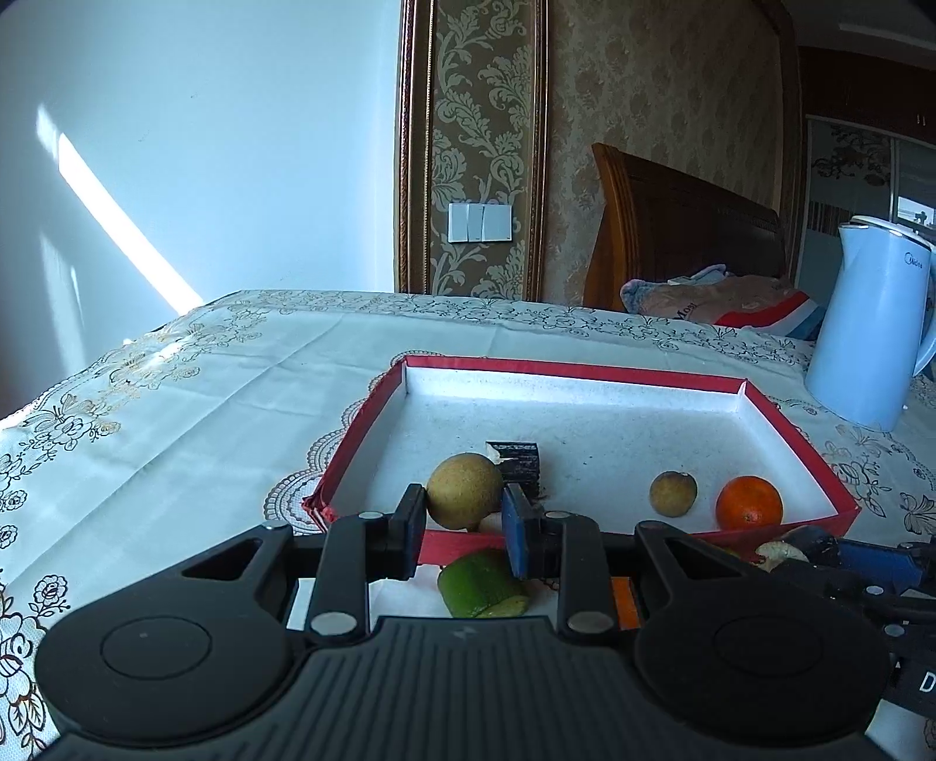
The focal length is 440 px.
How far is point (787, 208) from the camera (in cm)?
210.7
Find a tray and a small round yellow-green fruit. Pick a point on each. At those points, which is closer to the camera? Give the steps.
Tray: at (606, 429), depth ≈ 32.6 cm
Small round yellow-green fruit: at (466, 484), depth ≈ 14.5 cm
Comparison: 14.5 < 32.6
Closer: small round yellow-green fruit
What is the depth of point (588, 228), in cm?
122.5
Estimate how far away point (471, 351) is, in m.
0.467
